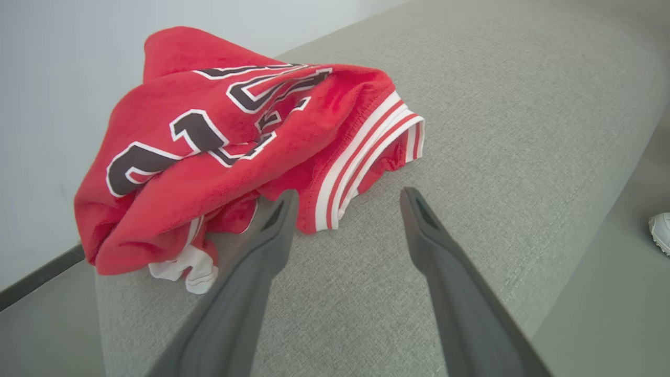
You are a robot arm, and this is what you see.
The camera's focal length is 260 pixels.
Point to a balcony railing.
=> not in this picture
Give the pixel coordinates of the clothing.
=> (224, 142)
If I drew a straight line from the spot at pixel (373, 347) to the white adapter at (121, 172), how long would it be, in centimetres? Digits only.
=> no white adapter visible
what depth is the spot at pixel (134, 167) at
(Unit: centimetres) Digits only.
=> 13.9
